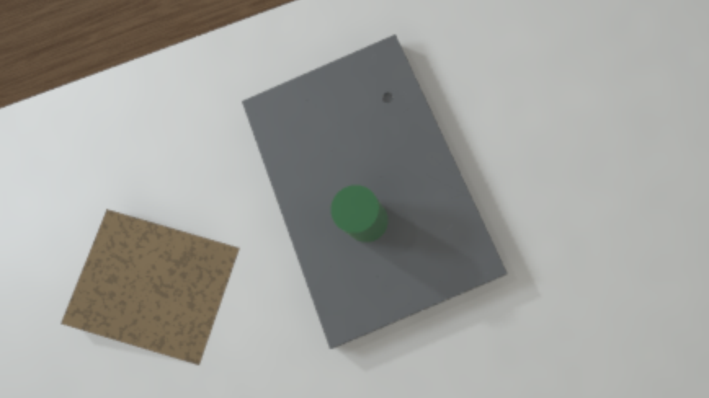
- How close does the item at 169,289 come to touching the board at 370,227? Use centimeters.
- 4.2 cm
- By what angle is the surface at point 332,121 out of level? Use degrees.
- 0 degrees
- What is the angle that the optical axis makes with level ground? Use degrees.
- 74 degrees
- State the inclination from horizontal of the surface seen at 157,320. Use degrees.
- 9 degrees
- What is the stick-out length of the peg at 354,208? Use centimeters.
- 4.5 cm
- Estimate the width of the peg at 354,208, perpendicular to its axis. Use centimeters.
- 3.0 cm
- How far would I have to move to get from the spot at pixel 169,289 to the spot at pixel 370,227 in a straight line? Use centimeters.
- 16.9 cm
